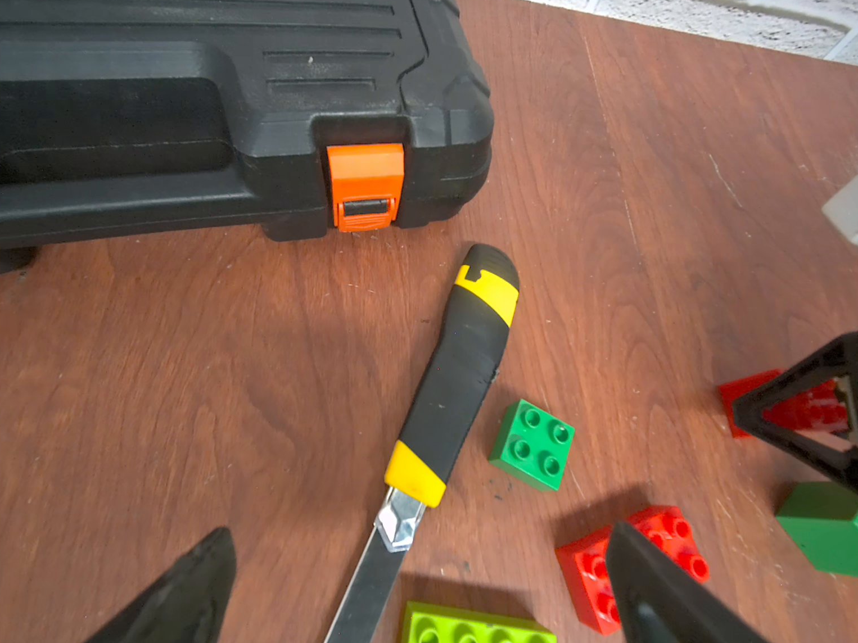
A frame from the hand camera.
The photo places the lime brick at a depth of 0.158 m.
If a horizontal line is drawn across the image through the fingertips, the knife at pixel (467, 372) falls above it.
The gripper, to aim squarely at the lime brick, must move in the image down.
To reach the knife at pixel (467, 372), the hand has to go right.
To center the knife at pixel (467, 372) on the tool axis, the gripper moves 0.022 m right and 0.025 m down.
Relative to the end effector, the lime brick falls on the right.
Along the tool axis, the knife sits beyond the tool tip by 0.104 m.
